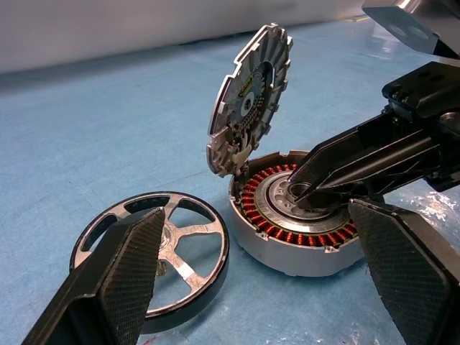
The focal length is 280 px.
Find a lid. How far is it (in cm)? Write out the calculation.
Location: (249, 93)
Edges: (219, 174), (277, 25)
Apparent size = sqrt((277 - 219)^2 + (174 - 25)^2) = 160 px
Actual size ≈ 7.5 cm
Distance from the camera = focal length * actual size / apparent size = 280 * 7.5 / 160 = 13.1 cm
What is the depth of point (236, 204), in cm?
16.4
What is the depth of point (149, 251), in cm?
8.9
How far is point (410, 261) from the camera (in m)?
0.070
